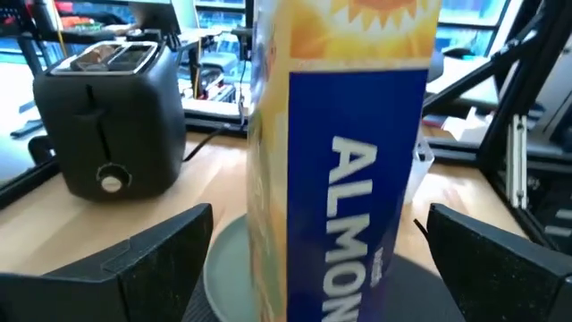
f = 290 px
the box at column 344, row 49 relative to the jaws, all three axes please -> right 0.6 centimeters; up 5.8 centimeters; back 0.5 centimeters
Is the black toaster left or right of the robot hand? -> left
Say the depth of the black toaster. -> 32.8 centimeters
